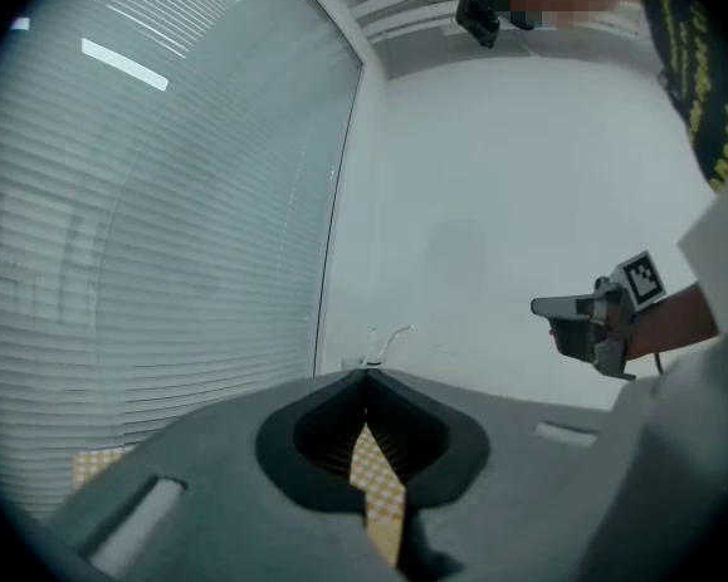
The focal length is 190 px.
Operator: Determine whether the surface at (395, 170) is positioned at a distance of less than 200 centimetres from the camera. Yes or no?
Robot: Yes
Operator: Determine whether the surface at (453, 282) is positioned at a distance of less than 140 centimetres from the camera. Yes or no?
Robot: Yes
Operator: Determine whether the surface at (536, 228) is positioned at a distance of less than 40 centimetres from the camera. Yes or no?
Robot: No
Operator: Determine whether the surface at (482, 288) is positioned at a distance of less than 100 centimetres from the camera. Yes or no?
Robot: Yes
